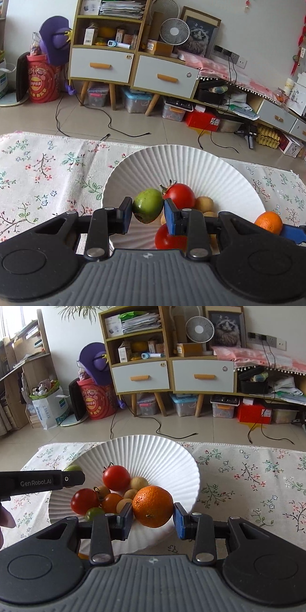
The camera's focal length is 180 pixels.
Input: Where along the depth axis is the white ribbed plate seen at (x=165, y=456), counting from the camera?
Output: 264 mm
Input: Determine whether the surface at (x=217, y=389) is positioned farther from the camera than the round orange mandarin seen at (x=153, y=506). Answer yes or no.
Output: yes
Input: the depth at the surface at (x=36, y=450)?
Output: 1177 mm
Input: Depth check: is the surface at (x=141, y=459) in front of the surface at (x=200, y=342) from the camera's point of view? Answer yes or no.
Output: yes
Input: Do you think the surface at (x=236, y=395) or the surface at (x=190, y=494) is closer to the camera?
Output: the surface at (x=190, y=494)
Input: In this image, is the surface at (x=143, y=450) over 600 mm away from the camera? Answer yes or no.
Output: no
